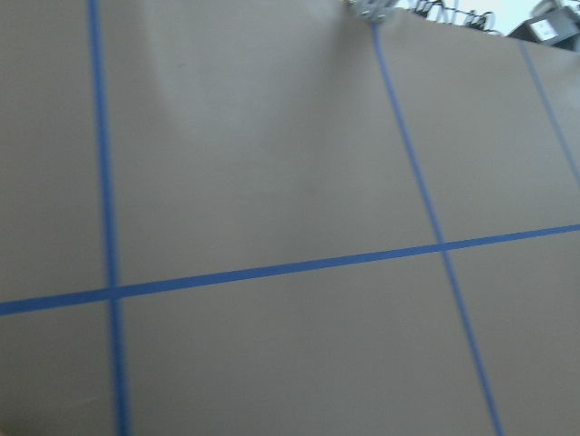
[request] How far is the spot at (265, 73) from the spot at (117, 326)?
a. 52 centimeters b. 35 centimeters
[reply] b
[request] Would you say the spot at (71, 380) or the spot at (400, 29) is farther from the camera?
a. the spot at (400, 29) b. the spot at (71, 380)
[reply] a
[request] Out of the spot at (265, 73) and the spot at (117, 326), which is closer in?
a. the spot at (265, 73) b. the spot at (117, 326)
[reply] b
